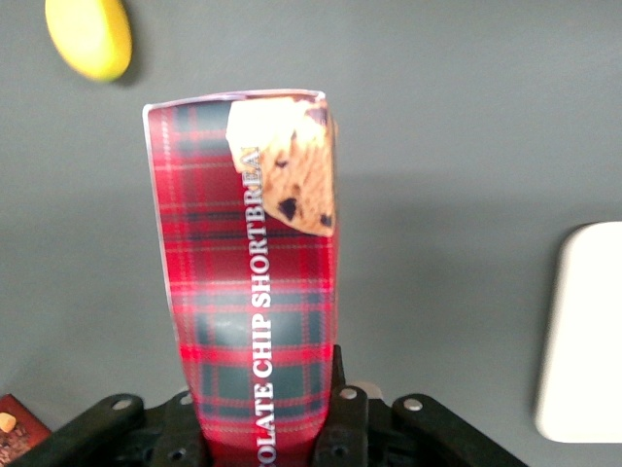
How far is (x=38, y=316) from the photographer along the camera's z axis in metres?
0.384

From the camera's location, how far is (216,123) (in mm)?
71

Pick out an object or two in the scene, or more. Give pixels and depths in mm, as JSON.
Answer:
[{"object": "box", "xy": [247, 254], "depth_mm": 77}, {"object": "dark brown package", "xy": [16, 424], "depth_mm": 414}]

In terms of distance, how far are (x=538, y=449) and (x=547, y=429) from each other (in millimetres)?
29

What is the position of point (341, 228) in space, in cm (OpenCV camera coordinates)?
(2.6, -1.0, 35.2)

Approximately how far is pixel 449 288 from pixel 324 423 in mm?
309

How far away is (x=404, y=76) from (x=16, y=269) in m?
0.408

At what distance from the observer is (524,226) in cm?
35.4

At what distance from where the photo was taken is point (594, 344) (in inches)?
15.30

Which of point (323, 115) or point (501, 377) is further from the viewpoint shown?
point (501, 377)

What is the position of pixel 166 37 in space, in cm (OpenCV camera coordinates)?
(-12.0, -16.4, 30.6)

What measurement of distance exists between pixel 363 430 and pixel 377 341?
0.306 meters

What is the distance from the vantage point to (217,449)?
0.289 ft

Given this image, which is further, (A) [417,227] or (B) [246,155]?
(A) [417,227]

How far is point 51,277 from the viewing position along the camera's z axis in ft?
1.218

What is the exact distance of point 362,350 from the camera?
0.392 metres

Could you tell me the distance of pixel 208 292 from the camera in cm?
8.0

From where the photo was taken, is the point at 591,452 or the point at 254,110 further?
the point at 591,452
